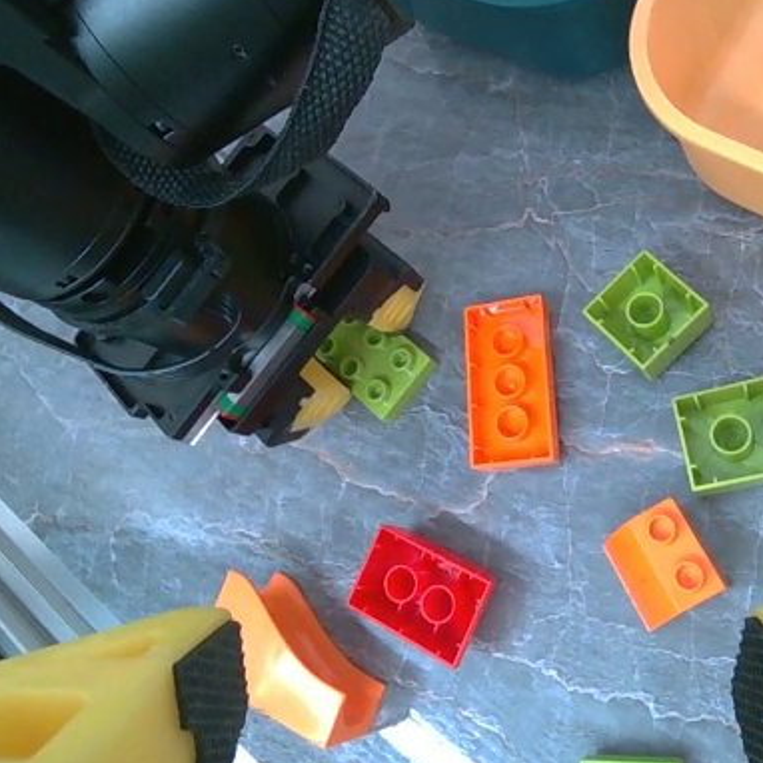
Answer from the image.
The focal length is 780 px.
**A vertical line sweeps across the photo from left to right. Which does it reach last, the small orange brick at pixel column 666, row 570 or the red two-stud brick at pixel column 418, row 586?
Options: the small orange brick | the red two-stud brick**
the small orange brick

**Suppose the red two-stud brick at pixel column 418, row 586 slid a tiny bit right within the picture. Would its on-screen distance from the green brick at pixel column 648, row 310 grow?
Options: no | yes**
no

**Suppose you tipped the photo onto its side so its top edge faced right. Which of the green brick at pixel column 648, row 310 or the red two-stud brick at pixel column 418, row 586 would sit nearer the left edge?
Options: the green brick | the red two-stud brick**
the red two-stud brick

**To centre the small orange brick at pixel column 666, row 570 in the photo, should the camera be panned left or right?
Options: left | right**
right

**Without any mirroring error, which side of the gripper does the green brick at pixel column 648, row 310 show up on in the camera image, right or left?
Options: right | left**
right

